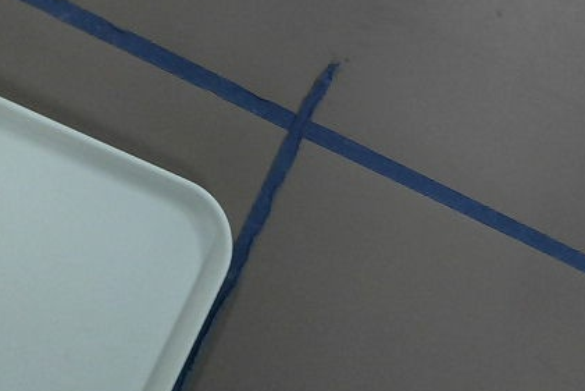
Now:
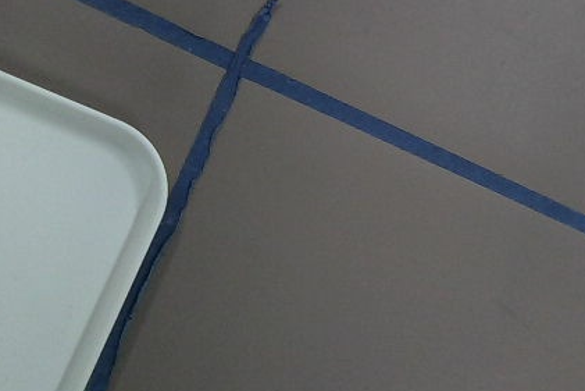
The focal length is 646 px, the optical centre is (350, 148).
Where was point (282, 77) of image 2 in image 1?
[340, 138]
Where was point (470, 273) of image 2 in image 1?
[513, 330]
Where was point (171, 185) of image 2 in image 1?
[234, 241]
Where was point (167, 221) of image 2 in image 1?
[229, 277]
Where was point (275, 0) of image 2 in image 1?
[336, 65]
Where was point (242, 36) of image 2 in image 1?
[304, 99]
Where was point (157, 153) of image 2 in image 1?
[223, 211]
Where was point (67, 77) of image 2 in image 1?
[140, 137]
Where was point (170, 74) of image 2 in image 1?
[235, 135]
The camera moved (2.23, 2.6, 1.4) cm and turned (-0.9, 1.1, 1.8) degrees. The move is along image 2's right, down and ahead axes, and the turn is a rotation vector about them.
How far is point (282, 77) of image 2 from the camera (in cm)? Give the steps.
In image 1: (340, 138)
Lens distortion: small
With the camera's turn undone = (340, 138) rotated by (0.9, -1.1, -1.8) degrees = (327, 128)
Parallax in y = 128 - 77 = 51 px
Pixels from centre = 128 - 148 = -20 px
Depth = (focal length * move down - pixels from centre * move ahead) / parallax = (646 * 2.6 - (-20) * 1.4) / 51 = (1679.6 - (-28)) / 51 = 1707.6 / 51 = 33.5 cm
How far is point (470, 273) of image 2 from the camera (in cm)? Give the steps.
In image 1: (513, 330)
Lens distortion: small
With the camera's turn undone = (513, 330) rotated by (0.9, -1.1, -1.8) degrees = (505, 313)
Parallax in y = 313 - 273 = 40 px
Pixels from centre = 313 - 148 = 165 px
Depth = (focal length * move down - pixels from centre * move ahead) / parallax = (646 * 2.6 - 165 * 1.4) / 40 = (1679.6 - 231) / 40 = 1448.6 / 40 = 36.2 cm
